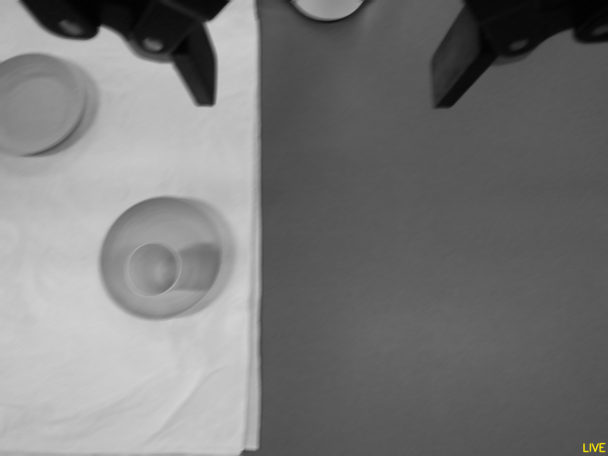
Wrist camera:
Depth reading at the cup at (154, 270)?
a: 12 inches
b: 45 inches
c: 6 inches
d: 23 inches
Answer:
d
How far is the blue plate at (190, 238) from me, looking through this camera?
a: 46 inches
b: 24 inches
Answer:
b
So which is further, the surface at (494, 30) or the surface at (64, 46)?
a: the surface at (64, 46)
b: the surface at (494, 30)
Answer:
a
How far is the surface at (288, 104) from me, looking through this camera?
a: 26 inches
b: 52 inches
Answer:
a
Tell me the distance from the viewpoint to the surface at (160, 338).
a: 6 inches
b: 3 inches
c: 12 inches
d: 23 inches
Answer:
d
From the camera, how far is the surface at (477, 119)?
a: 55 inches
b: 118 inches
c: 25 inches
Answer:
c
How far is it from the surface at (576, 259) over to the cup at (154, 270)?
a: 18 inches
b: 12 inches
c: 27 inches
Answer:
c
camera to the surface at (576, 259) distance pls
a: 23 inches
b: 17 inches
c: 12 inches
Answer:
a
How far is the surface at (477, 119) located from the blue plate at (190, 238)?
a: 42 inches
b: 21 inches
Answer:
b
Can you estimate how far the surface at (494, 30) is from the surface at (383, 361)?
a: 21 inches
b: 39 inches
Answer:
a
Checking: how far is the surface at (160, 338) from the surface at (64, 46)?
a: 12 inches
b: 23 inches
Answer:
b
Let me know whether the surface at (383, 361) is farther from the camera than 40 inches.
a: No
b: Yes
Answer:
a
